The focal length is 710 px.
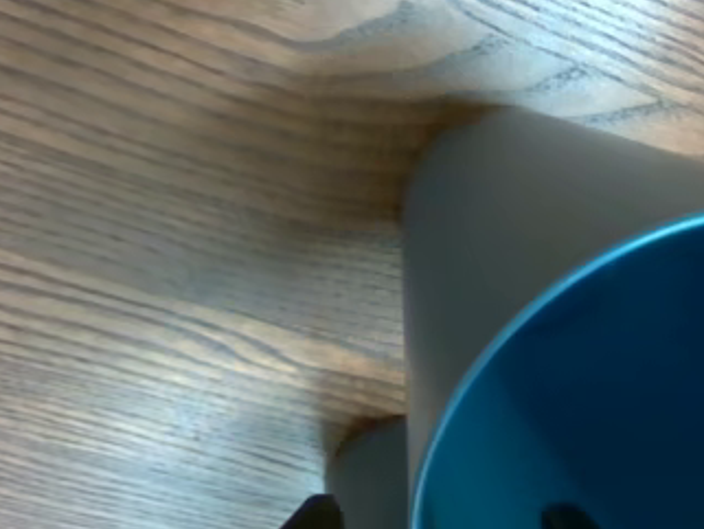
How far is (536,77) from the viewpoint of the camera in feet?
0.772

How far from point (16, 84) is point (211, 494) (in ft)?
0.537

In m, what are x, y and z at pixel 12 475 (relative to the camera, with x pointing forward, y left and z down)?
(0.287, 0.127, 0.080)

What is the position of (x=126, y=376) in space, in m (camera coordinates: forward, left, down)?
(0.273, 0.081, 0.041)

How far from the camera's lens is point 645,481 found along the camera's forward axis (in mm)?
153

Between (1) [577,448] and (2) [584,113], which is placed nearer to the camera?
(1) [577,448]

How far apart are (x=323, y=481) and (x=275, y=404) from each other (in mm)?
40

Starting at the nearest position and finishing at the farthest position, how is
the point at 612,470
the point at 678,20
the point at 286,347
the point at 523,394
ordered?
the point at 612,470 < the point at 523,394 < the point at 678,20 < the point at 286,347

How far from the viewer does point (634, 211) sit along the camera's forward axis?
0.288 ft

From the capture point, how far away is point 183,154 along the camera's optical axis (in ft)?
0.806

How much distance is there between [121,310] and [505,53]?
0.160 metres

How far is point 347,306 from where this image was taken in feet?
0.864

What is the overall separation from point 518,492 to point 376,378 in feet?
0.396

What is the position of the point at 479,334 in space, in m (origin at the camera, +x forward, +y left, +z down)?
(0.087, -0.016, 0.009)

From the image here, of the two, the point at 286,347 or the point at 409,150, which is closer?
the point at 409,150

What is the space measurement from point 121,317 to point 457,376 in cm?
20.3

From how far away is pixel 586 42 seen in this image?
231 millimetres

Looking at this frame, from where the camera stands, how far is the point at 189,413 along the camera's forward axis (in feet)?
0.912

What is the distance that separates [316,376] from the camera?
27.3 centimetres

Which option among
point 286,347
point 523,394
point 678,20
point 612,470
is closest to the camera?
point 612,470

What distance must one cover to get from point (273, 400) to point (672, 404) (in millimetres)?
156

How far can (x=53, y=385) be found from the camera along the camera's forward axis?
0.899 feet

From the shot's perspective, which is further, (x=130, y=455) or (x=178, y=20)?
(x=130, y=455)
